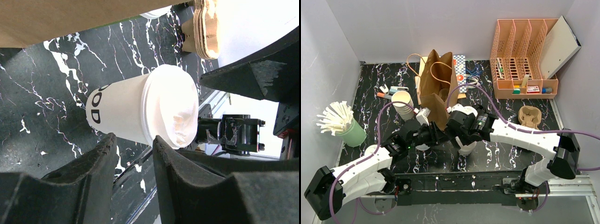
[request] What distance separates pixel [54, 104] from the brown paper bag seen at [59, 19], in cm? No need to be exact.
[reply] 12 centimeters.
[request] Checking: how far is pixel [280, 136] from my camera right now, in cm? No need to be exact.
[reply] 18 centimeters.
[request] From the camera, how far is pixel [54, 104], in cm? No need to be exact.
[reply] 22 centimeters.
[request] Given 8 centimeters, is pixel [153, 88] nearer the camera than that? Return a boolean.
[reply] False
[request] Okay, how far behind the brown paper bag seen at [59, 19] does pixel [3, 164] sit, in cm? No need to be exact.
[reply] 5 centimeters.
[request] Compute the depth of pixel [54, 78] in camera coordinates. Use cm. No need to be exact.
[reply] 22 centimeters.
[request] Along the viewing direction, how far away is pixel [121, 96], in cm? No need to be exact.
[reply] 21 centimeters.
